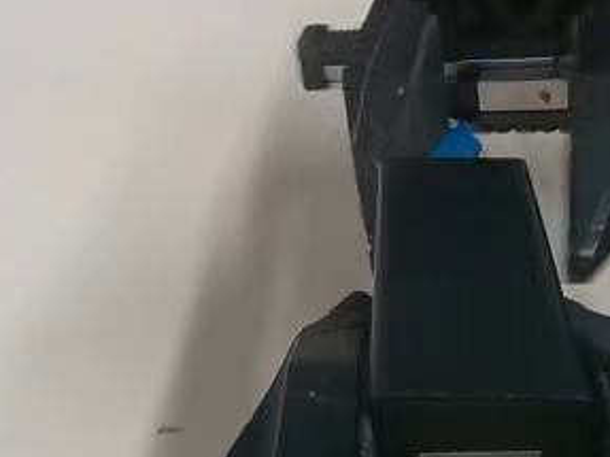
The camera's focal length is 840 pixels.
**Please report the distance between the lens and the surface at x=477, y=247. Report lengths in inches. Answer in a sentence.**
That's 3.5 inches.

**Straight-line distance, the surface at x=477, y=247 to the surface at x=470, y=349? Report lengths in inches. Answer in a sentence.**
I'd say 0.7 inches.

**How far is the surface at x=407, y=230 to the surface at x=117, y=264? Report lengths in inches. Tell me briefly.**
Just about 6.7 inches.

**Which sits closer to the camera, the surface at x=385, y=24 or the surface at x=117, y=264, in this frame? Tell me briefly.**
the surface at x=385, y=24

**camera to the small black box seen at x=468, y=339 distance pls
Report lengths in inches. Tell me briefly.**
Roughly 2.9 inches from the viewpoint.

